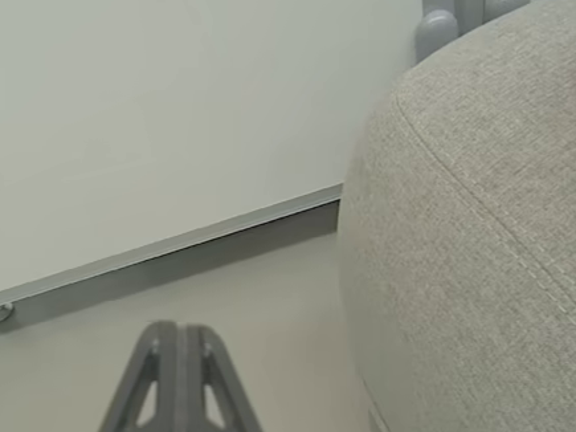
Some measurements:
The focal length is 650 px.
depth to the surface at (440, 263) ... 31.3 centimetres
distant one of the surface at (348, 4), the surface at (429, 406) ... the surface at (348, 4)
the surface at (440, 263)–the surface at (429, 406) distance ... 7.1 centimetres
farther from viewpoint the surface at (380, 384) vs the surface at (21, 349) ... the surface at (21, 349)
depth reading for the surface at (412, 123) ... 36.9 centimetres
